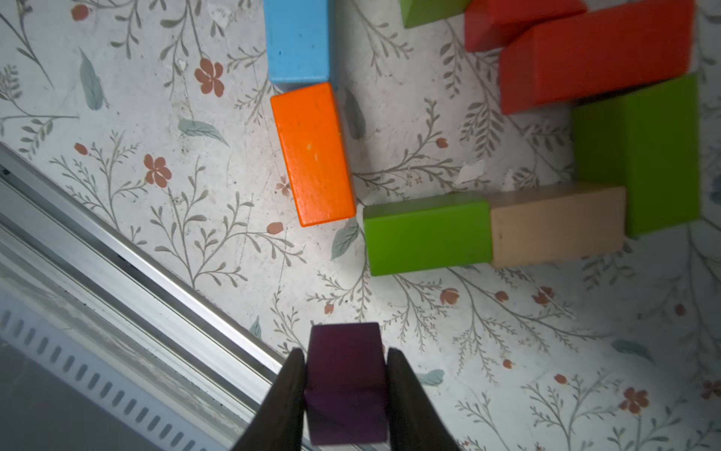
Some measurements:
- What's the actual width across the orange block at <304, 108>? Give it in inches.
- 1 in
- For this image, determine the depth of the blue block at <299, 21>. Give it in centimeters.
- 11 cm
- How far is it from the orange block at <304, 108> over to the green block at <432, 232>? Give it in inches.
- 3 in
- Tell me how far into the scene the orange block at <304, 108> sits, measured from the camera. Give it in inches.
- 5 in
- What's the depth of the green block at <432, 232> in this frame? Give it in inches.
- 5 in
